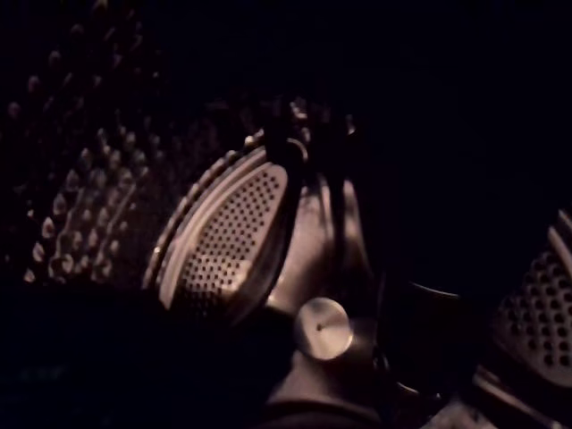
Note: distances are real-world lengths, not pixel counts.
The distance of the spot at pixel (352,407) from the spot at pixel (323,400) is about 0.013m.
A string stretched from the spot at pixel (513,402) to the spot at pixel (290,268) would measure 0.099m.
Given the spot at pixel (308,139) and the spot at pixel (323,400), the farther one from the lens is the spot at pixel (308,139).
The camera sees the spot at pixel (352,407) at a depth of 0.090m.
